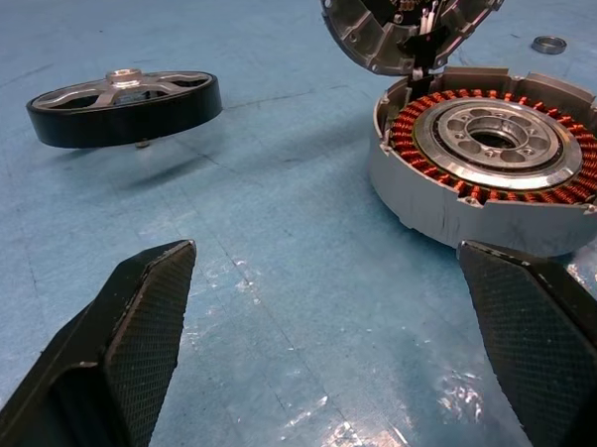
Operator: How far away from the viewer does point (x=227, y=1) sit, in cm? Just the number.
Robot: 35.0
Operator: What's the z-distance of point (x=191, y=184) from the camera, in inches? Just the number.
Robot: 6.9
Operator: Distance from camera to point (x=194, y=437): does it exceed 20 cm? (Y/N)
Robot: N
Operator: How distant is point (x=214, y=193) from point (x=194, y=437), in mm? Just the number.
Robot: 99
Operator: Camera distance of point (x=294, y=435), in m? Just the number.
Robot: 0.105
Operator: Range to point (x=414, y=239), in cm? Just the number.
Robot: 15.2
